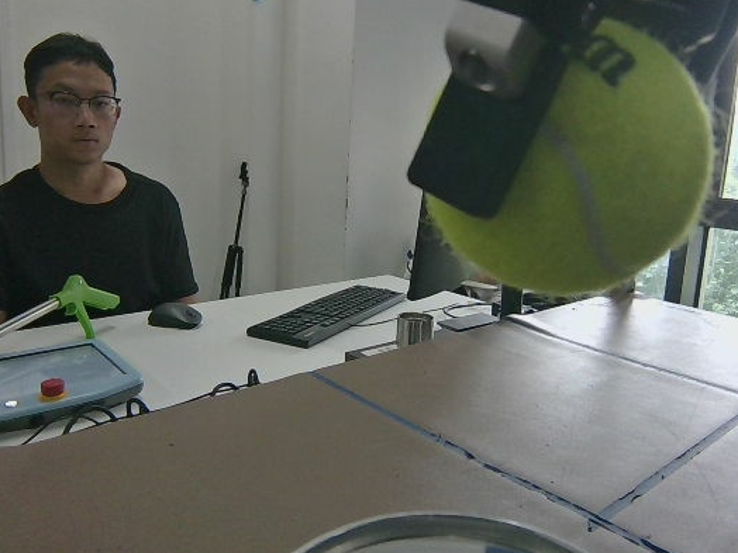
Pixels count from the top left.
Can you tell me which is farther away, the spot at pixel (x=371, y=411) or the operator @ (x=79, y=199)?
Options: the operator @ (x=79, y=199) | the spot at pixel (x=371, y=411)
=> the operator @ (x=79, y=199)
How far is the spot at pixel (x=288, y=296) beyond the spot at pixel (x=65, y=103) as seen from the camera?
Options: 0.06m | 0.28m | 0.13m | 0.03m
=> 0.28m
